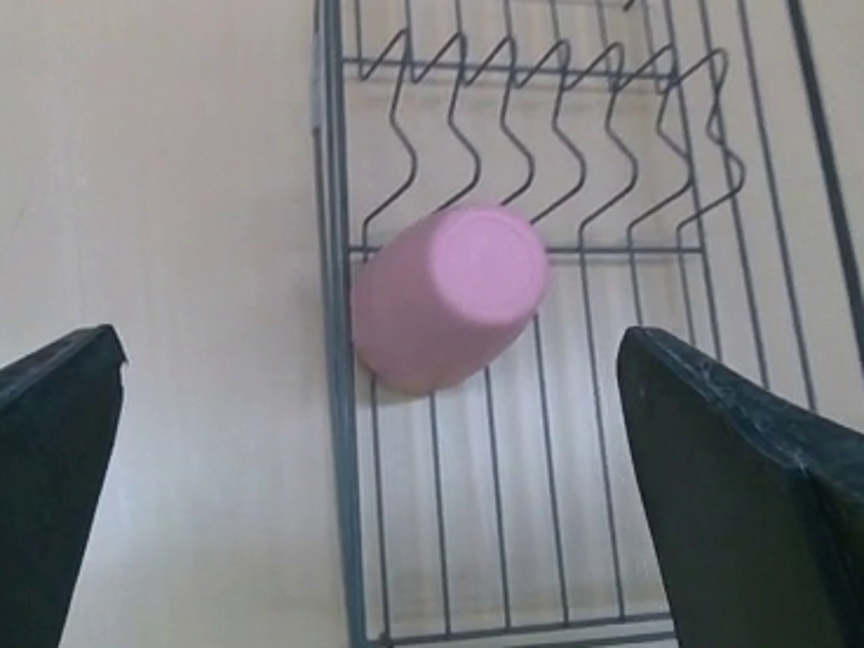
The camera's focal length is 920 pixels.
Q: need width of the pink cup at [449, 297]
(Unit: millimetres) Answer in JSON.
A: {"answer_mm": 66}
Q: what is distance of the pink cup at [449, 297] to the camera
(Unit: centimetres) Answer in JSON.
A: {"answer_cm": 36.4}
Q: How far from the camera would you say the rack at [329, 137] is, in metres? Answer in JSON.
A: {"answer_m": 0.501}
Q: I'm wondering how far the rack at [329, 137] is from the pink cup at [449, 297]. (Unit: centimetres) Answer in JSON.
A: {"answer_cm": 16.9}
